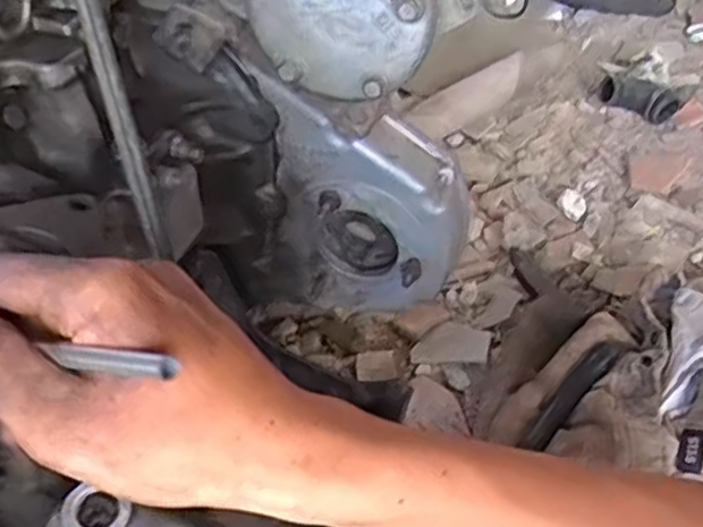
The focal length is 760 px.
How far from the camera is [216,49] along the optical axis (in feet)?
1.737

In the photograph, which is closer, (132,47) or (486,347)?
(132,47)

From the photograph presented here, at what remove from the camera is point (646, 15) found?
1.281 meters

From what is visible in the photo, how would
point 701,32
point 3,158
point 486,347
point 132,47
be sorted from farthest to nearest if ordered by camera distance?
point 701,32
point 486,347
point 132,47
point 3,158

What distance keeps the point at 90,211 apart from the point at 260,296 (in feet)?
0.876

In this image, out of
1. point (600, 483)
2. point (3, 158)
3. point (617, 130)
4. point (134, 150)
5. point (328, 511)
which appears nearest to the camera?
point (328, 511)

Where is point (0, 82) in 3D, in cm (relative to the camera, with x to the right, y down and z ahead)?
(-18.1, -9.4, 43.6)

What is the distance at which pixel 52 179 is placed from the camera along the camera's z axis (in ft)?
1.438

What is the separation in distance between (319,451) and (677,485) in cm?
14.9

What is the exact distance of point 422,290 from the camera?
63.8 centimetres

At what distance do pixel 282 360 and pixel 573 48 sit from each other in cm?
83.9

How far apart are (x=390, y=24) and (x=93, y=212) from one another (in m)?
0.195

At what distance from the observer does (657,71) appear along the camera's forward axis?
1127mm

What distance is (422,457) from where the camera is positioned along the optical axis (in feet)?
0.867

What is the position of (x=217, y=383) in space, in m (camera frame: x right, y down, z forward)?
(-0.042, 0.039, 0.252)

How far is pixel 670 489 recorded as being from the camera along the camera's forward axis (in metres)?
0.287

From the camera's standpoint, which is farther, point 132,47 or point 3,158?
point 132,47

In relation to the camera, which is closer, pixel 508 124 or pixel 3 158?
pixel 3 158

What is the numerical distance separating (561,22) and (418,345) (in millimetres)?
711

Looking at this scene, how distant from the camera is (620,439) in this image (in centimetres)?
66.1

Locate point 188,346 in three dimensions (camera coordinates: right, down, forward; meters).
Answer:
(-0.051, 0.027, 0.252)

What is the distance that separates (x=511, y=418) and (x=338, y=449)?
0.510 meters

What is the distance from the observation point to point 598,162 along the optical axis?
1055 millimetres
